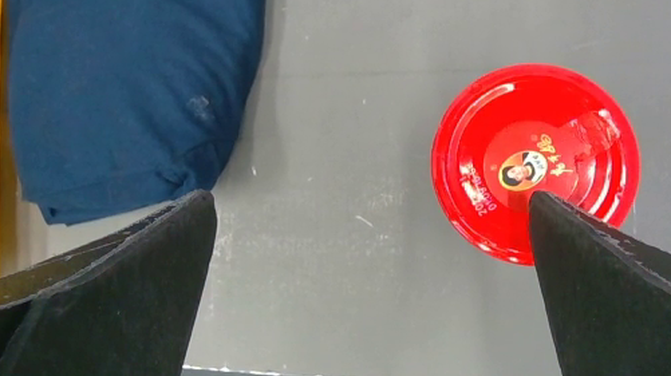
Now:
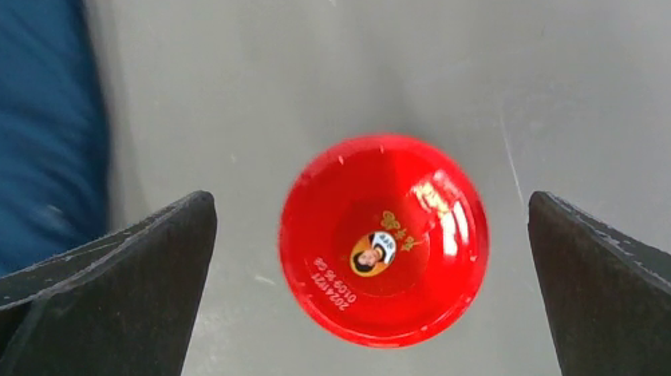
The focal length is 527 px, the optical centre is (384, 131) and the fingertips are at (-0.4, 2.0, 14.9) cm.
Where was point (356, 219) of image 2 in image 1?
[514, 136]
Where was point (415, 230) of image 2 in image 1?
[569, 158]
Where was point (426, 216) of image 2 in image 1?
[582, 147]
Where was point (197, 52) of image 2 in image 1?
out of view
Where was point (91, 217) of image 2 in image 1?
[229, 118]
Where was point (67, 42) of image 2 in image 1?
out of view
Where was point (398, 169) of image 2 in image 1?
[564, 99]
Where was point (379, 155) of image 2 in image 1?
[548, 83]
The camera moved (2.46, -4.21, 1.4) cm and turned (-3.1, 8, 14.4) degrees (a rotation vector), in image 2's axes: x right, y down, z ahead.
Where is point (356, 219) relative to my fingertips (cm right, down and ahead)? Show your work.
Same point in image 1: (514, 136)
Lens distortion: small
Without the rotation = (514, 136) rotated by (3.1, -8, -14.4) degrees = (433, 85)
Shift in y = 85 − 219 = -134 px
Pixels from centre = 85 − 131 = -46 px
Depth = (focal length × move down − pixels from centre × move ahead) / shift = (527 × (-4.21) − (-46) × 1.4) / (-134) = (-2218.67 − (-64.4)) / (-134) = -2154.27 / (-134) = 16.1 cm
Right of the camera = (x − centre x) × depth / focal length = (356 − 384) × 16.1 / 527 = -0.9 cm
Down from the camera = (y − centre y) × depth / focal length = (219 − 131) × 16.1 / 527 = 2.7 cm
From the fingertips = (right, down, depth) − fingertips = (-0.9, 2.7, 16.1) − (-0.4, 2.0, 14.9) = (-0.5, 0.7, 1.2) cm
Is that point where the fingertips would close? maybe
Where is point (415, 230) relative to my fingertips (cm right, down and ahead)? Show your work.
Same point in image 1: (569, 158)
Lens distortion: small
Without the rotation = (569, 158) rotated by (3.1, -8, -14.4) degrees = (488, 93)
Shift in y = 93 − 230 = -137 px
Pixels from centre = 93 − 131 = -38 px
Depth = (focal length × move down − pixels from centre × move ahead) / shift = (527 × (-4.21) − (-38) × 1.4) / (-137) = (-2218.67 − (-53.2)) / (-137) = -2165.47 / (-137) = 15.8 cm
Right of the camera = (x − centre x) × depth / focal length = (415 − 384) × 15.8 / 527 = 0.9 cm
Down from the camera = (y − centre y) × depth / focal length = (230 − 131) × 15.8 / 527 = 3.0 cm
From the fingertips = (right, down, depth) − fingertips = (0.9, 3.0, 15.8) − (-0.4, 2.0, 14.9) = (1.3, 1.0, 0.9) cm
Is that point where the fingertips would close? maybe
